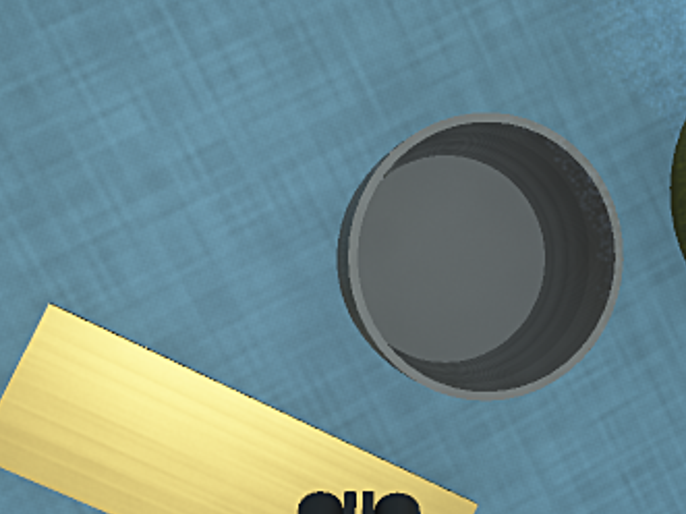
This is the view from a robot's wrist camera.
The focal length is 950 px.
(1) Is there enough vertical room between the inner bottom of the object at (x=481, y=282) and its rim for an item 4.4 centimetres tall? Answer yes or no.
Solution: no
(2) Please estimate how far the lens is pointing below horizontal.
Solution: 80 degrees
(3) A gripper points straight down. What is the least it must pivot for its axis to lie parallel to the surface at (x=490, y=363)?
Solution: 10 degrees
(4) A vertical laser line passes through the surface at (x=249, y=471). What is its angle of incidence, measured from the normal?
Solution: 0 degrees
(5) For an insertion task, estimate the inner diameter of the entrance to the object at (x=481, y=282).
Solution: 4.3 centimetres
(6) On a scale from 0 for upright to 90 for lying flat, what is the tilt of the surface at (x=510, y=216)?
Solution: 90 degrees
